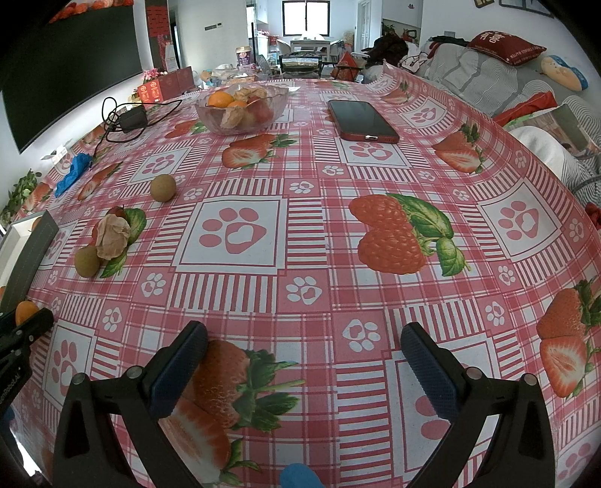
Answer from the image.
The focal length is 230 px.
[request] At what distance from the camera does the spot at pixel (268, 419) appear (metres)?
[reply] Depth: 0.086 metres.
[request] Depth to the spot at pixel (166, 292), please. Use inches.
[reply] 4.9 inches from the camera.
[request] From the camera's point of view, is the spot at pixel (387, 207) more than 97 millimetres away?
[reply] yep
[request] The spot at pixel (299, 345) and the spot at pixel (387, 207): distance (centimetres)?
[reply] It comes to 12.2 centimetres.
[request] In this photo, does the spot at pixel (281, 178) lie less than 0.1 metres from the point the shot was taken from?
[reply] nope
